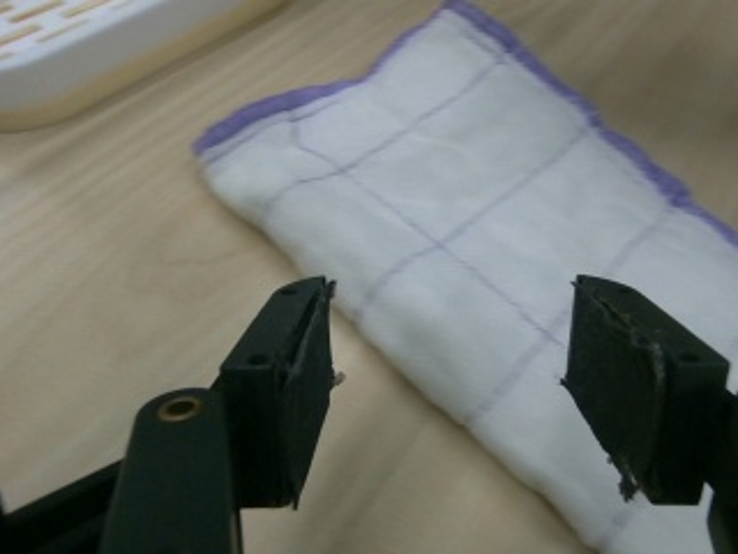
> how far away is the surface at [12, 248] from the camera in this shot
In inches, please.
6.6
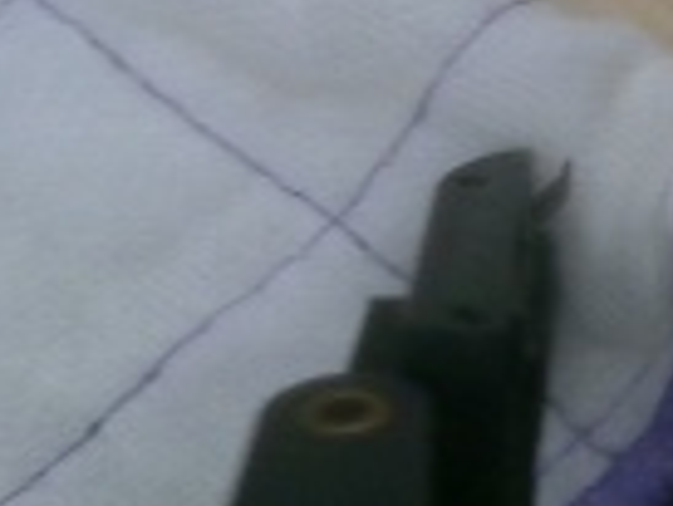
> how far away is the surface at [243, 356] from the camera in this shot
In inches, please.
4.0
